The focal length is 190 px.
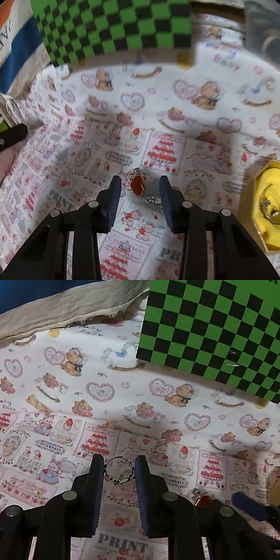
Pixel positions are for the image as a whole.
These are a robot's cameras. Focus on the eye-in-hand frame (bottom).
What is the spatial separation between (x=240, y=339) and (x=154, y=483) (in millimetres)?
139

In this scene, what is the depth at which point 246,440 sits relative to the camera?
0.258 meters

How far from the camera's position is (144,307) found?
0.248 metres

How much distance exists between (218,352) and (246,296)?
0.196 ft

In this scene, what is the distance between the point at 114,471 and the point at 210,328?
7.76 inches

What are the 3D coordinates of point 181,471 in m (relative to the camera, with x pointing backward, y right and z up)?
(-0.257, 0.060, -0.073)

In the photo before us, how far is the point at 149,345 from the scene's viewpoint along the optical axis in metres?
0.158

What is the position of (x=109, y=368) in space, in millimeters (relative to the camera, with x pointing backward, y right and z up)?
(-203, -34, 58)

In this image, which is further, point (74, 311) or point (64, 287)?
point (74, 311)

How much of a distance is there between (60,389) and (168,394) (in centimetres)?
14.3

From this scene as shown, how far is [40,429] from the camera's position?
0.845 ft

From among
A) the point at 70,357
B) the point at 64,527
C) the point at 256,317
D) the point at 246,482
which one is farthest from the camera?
the point at 246,482

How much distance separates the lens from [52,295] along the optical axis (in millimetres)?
146

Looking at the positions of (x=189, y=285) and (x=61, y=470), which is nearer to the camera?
(x=189, y=285)

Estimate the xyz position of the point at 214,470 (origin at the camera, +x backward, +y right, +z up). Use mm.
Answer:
(-264, 114, -77)

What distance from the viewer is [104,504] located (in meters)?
0.200

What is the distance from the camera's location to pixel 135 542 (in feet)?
0.572

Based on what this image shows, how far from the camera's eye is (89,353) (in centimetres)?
19.4

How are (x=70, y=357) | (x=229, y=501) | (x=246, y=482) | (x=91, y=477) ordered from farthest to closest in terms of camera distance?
1. (x=246, y=482)
2. (x=229, y=501)
3. (x=70, y=357)
4. (x=91, y=477)

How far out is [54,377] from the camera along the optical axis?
22.5 centimetres

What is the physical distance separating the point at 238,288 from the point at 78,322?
0.586ft

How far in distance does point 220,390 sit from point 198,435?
0.274 feet

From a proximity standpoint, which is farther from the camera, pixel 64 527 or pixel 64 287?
pixel 64 287
